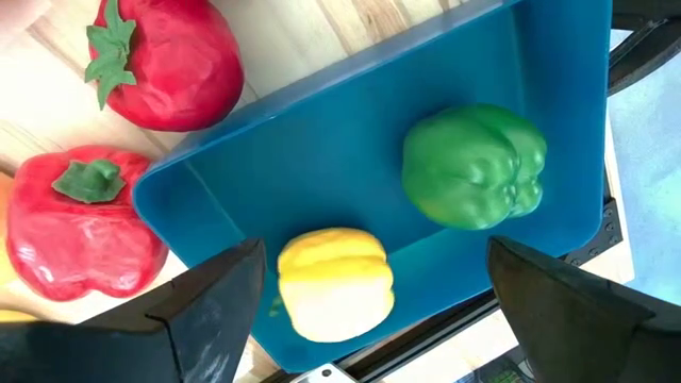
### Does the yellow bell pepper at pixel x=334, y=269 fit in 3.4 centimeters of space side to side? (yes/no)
No.

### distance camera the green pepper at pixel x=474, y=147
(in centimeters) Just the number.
19.0

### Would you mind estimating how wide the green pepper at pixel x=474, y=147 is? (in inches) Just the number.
3.1

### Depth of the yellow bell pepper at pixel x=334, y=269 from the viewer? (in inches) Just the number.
8.9

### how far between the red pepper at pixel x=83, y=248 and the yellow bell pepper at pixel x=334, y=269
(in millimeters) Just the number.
138

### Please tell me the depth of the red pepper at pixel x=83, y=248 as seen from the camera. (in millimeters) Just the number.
173

